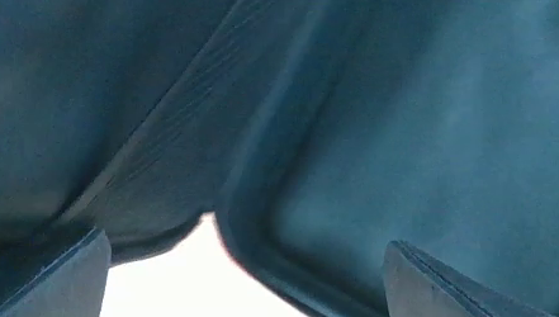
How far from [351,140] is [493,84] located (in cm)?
9.3

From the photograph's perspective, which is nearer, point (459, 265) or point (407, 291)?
point (407, 291)

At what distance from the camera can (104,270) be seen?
143 mm

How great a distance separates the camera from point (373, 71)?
0.362 metres

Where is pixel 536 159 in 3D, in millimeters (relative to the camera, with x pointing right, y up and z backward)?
(154, -1, -337)

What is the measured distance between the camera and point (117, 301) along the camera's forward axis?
0.377 meters

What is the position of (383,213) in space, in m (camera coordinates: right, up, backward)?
(0.064, -0.035, -0.346)

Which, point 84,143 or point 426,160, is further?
point 426,160

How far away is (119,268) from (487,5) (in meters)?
0.302

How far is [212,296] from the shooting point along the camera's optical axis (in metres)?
0.365

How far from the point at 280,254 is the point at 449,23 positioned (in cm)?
18.4

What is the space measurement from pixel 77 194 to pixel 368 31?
26.9cm

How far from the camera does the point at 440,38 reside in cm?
35.9

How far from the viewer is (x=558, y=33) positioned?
347 mm

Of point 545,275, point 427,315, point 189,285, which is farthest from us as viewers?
point 189,285

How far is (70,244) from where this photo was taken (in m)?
0.131

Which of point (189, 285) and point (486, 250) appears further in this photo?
point (189, 285)

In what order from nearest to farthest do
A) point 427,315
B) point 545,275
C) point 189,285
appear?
point 427,315 < point 545,275 < point 189,285

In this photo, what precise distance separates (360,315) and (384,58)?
164 millimetres

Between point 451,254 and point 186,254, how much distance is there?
0.566 ft

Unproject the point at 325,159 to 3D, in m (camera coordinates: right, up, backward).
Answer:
(0.029, -0.001, -0.358)

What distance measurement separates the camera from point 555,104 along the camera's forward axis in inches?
13.41

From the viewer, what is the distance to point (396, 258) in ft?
0.462
